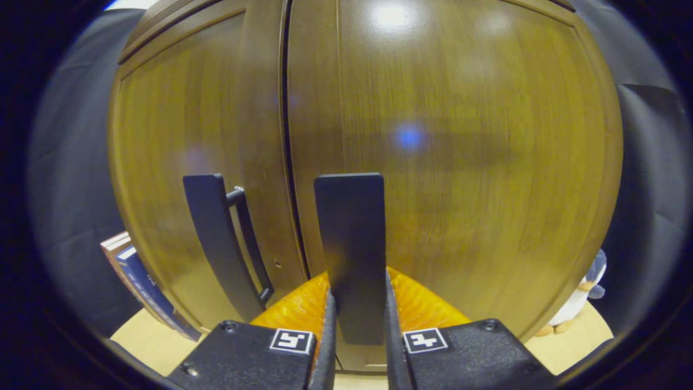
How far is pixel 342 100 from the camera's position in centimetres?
12.0

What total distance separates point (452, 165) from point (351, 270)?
92 millimetres

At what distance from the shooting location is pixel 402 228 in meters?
0.15

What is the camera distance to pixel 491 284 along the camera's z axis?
0.16 metres

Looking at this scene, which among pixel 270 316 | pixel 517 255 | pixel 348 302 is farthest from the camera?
pixel 517 255

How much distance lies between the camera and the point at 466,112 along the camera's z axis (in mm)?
113

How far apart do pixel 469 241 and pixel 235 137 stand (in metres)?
0.19

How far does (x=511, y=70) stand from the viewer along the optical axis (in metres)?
0.10

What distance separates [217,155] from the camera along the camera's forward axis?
0.15m

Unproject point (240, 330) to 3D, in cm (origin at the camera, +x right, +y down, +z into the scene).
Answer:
(-4.5, 6.5, 7.0)

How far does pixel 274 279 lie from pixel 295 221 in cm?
7.8

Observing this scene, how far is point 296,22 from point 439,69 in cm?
9.9

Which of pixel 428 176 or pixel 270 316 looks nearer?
pixel 270 316

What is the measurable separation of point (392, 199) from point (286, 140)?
0.08 metres

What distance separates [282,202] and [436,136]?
0.11 metres

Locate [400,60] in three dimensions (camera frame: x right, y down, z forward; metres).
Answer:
(0.031, -0.089, 0.107)

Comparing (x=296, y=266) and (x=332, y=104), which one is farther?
(x=296, y=266)

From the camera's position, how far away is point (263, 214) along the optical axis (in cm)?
15.9

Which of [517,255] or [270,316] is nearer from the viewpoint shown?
[270,316]

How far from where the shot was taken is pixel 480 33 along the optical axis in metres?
0.09

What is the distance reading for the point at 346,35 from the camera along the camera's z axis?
104 millimetres

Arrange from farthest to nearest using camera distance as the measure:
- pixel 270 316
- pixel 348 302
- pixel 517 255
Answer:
pixel 517 255
pixel 348 302
pixel 270 316

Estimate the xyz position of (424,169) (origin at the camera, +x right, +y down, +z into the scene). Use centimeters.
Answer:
(4.7, -1.7, 13.0)
